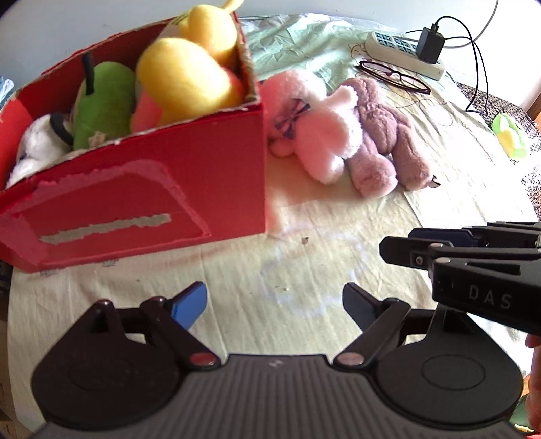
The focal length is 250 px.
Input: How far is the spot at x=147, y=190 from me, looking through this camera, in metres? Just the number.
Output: 0.129
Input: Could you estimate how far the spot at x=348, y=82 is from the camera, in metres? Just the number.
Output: 0.246
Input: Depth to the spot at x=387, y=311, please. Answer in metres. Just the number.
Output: 0.085
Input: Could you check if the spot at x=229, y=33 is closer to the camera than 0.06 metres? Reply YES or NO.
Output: NO
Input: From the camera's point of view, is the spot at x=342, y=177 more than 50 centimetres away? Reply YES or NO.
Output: NO
